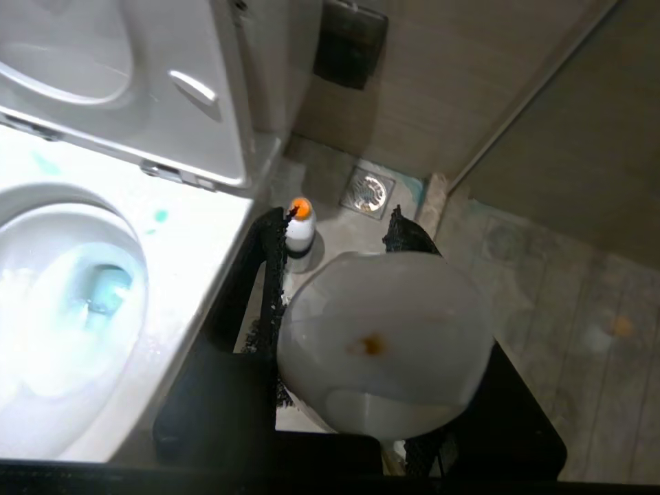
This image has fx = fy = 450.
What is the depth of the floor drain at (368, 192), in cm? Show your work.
True size ≈ 9.8 cm
Opposite edges: (346, 185), (388, 200)
Size in pixels = sqrt((388 - 346)^2 + (200 - 185)^2) = 45 px
Depth = focal length * true size / size in pixels = 450 * 9.8 / 45 = 98.0 cm
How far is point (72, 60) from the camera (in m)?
0.427
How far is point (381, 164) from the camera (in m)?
1.001
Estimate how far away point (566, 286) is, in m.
0.930
